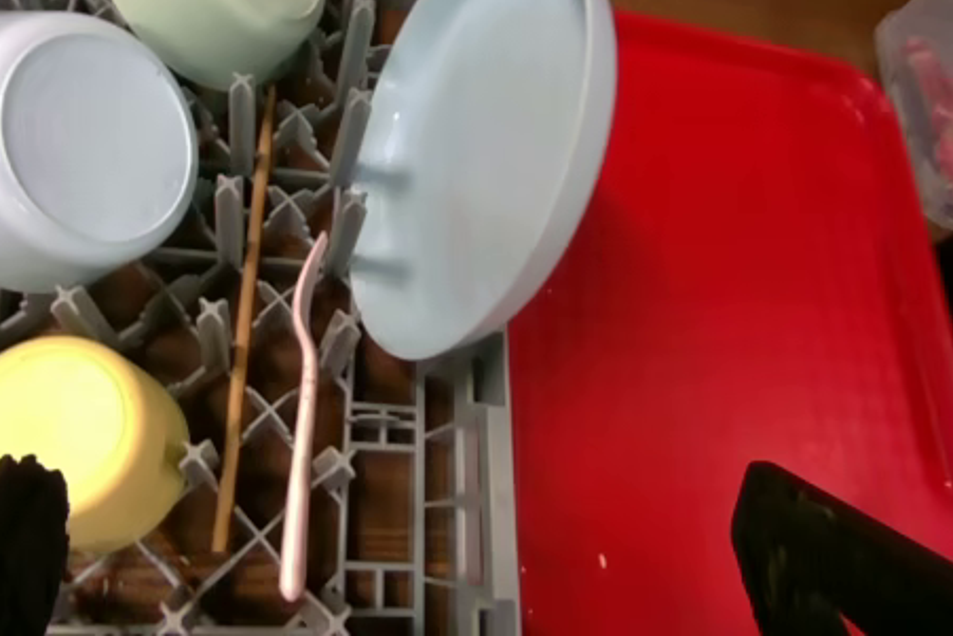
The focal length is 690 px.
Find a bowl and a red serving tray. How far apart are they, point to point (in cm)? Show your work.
Bowl: at (34, 125), depth ≈ 24.2 cm
Red serving tray: at (730, 341), depth ≈ 40.2 cm
Gap across the image ≈ 33.7 cm
Depth gap = 40.2 - 24.2 = 16.0 cm
Straight-line distance = √(gap across the image² + depth gap²) = √(33.7² + 16.0²) = 37.3 cm
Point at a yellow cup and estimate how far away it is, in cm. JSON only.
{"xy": [64, 404], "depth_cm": 21.0}
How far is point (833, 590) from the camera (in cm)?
7.5
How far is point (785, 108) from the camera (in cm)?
48.4
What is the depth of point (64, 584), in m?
0.278
